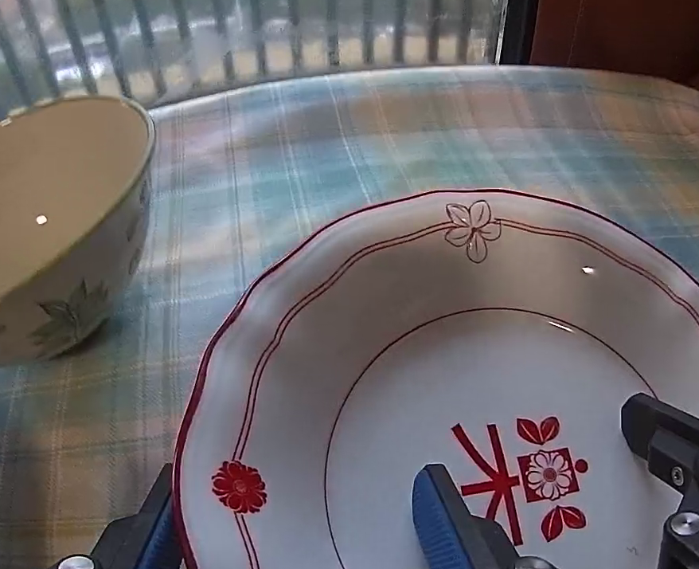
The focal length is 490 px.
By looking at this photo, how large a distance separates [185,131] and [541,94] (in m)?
0.239

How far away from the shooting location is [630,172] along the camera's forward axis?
0.269 metres

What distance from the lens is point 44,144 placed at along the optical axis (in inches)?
7.46

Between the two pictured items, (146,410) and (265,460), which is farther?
(146,410)

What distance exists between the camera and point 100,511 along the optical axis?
137mm

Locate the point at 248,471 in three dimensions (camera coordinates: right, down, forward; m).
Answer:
(-0.024, 0.044, 0.108)

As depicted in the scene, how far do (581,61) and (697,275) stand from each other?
22.9 cm

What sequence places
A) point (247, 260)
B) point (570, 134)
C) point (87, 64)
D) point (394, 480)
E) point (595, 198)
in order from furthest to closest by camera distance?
point (87, 64) > point (570, 134) > point (595, 198) > point (247, 260) > point (394, 480)

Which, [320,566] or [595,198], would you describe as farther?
[595,198]

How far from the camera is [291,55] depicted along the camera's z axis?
466 mm

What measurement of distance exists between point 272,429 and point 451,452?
5.2 centimetres

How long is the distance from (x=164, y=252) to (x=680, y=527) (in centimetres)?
21.8

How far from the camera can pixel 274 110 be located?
28.6cm

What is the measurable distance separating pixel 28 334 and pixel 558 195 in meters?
0.256

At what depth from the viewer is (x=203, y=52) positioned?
0.442 m

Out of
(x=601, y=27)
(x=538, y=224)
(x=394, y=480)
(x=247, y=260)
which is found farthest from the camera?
(x=601, y=27)

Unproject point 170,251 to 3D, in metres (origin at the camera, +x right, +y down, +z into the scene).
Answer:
(-0.082, -0.017, 0.216)

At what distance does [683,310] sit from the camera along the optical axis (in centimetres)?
13.7

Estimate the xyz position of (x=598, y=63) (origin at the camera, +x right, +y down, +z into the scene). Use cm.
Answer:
(21.4, -19.3, 35.0)

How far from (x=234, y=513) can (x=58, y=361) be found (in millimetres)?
124

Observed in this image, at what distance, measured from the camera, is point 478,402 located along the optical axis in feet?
0.465

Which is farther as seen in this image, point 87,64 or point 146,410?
point 87,64

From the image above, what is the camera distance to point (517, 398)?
14.3cm
